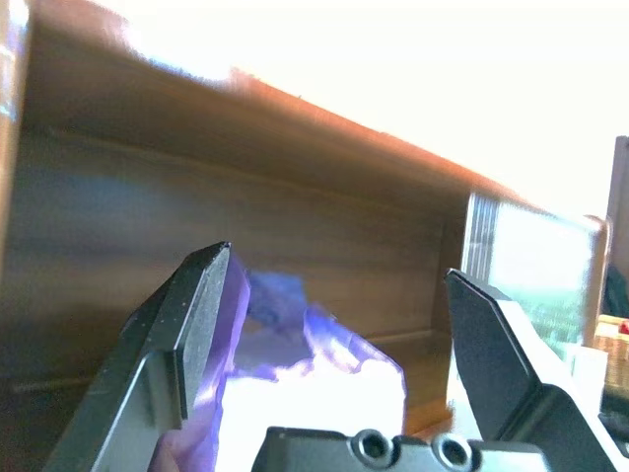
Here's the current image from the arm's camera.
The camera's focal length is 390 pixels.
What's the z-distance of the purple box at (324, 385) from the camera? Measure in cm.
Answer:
13.4
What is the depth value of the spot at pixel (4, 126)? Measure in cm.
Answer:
7.3
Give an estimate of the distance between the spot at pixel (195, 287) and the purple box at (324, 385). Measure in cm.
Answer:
7.2
